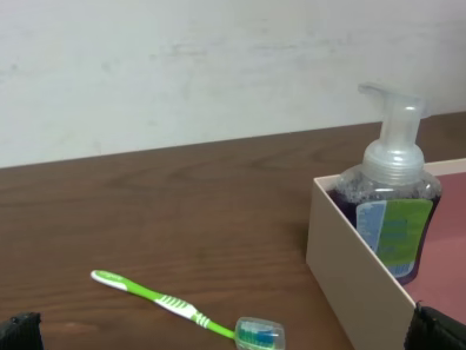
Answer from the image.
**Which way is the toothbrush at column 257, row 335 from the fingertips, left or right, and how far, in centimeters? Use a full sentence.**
The side offset from the fingertips to the toothbrush at column 257, row 335 works out to 3.0 cm right.

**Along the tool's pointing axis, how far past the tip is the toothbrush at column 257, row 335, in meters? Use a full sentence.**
Looking down the gripper's axis, the fingertips are behind the toothbrush at column 257, row 335 by 0.134 m.

